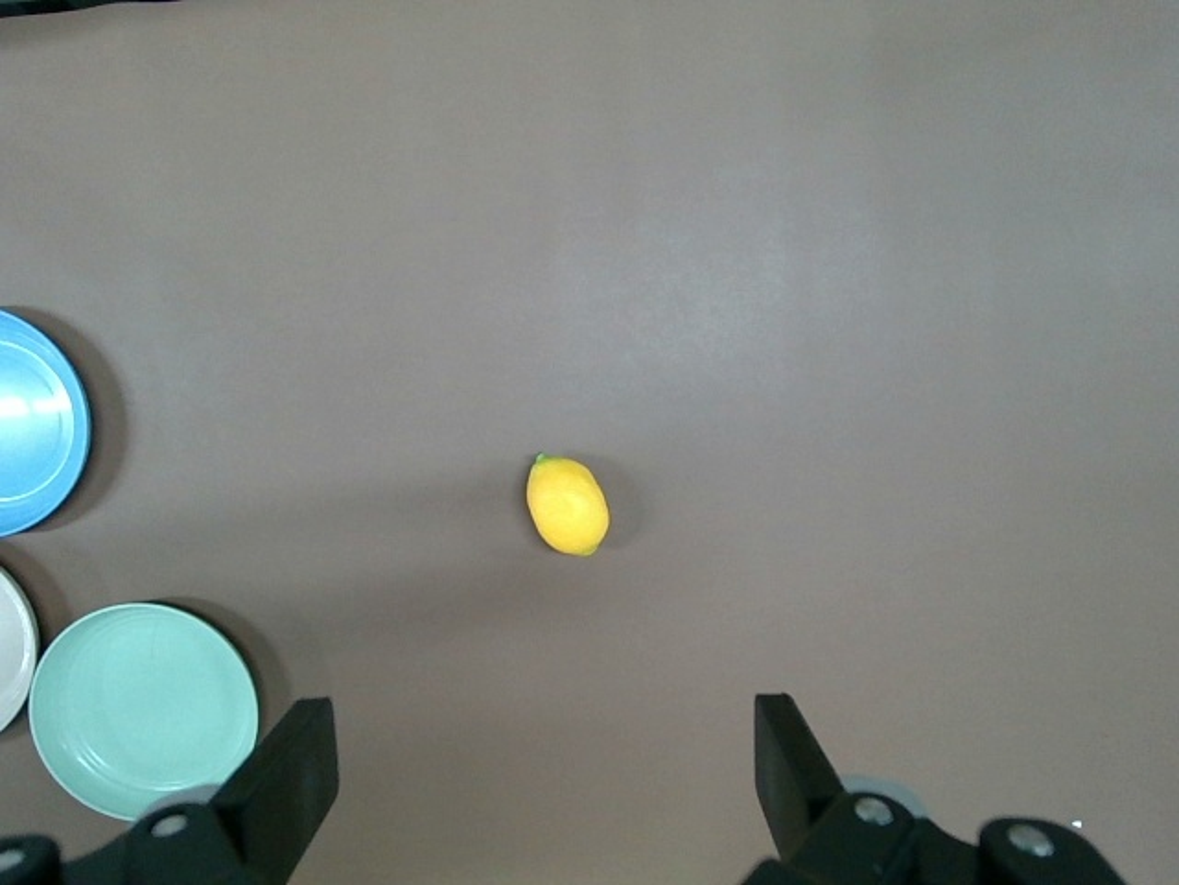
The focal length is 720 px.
Input: Return the name of the smaller real object: the mint-green plate at (x=140, y=699) or the lemon.
Output: the lemon
Input: I'm trying to figure out the layout here. Is the lemon on the left or the right of the mint-green plate at (x=140, y=699) in the photo?
Output: right
Input: Where is the lemon relative to the blue plate at (x=43, y=397) in the image, left or right?
Output: right
Input: Which way does the mint-green plate at (x=140, y=699) have to go in the picture to reach the lemon? Up or down?
Output: up
